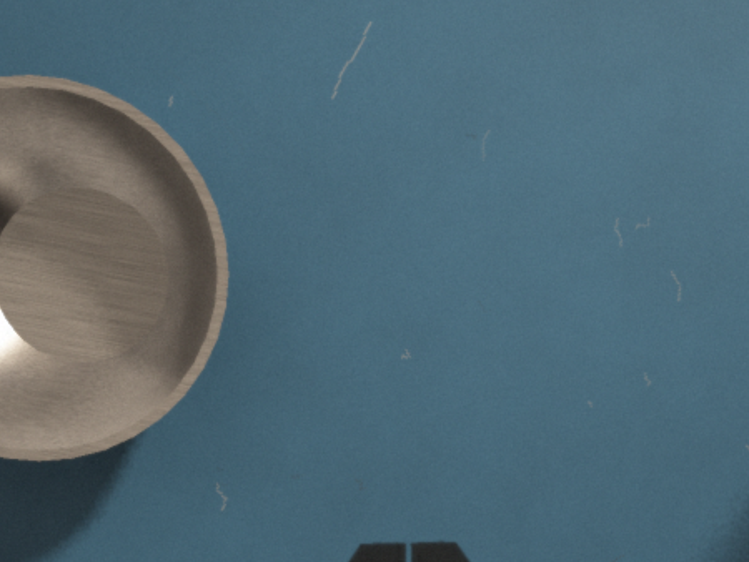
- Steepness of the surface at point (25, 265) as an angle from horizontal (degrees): 0
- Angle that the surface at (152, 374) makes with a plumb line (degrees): 38
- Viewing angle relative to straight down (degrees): 2
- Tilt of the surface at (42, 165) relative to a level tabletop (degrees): 44
